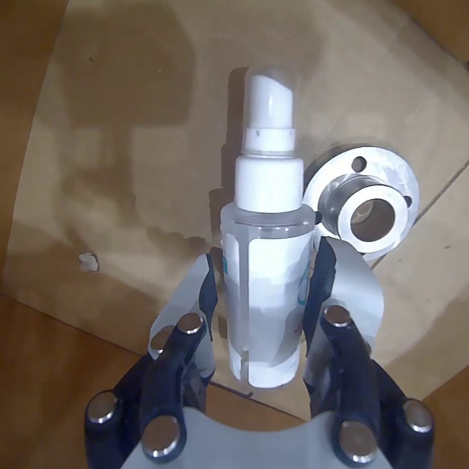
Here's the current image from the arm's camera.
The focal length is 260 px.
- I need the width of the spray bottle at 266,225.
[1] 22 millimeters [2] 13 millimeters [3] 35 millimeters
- [3]
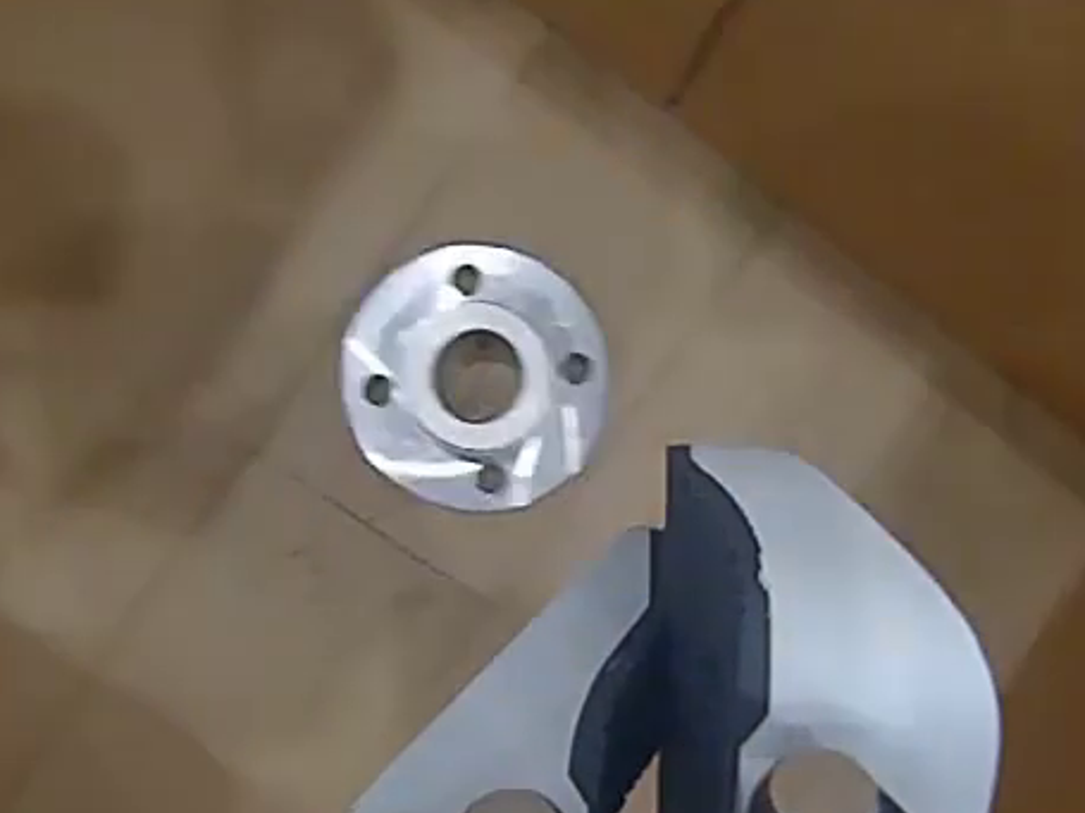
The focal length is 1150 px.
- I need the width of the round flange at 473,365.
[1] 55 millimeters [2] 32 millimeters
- [1]
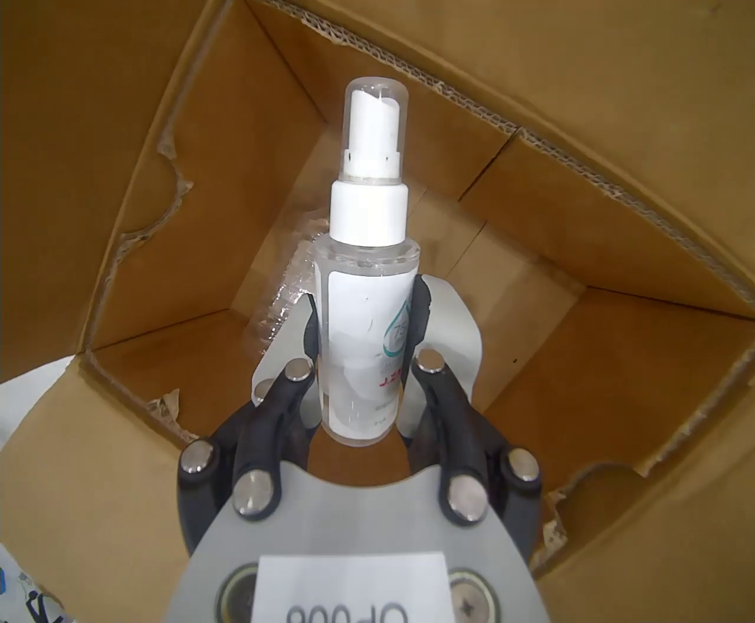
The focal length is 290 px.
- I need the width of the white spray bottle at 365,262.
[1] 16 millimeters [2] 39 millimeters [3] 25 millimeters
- [2]
